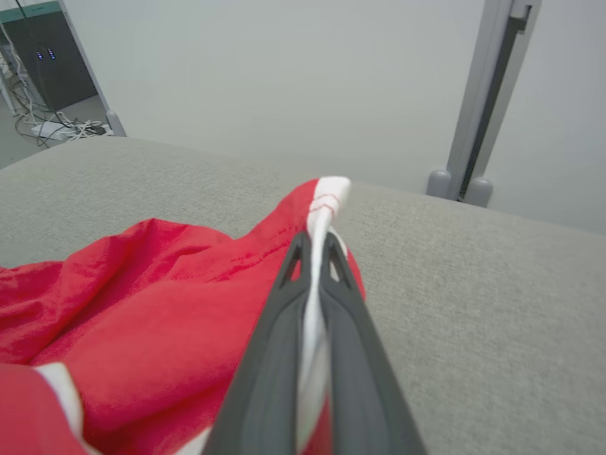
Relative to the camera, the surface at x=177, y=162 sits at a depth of 40.2 centimeters.
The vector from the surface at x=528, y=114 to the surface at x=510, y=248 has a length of 31.6 centimeters.
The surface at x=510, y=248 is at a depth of 23.5 centimeters.
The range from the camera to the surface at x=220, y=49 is 62.6 centimeters.
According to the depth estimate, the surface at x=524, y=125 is 44.0 centimeters from the camera.
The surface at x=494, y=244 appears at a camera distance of 23.8 centimeters.
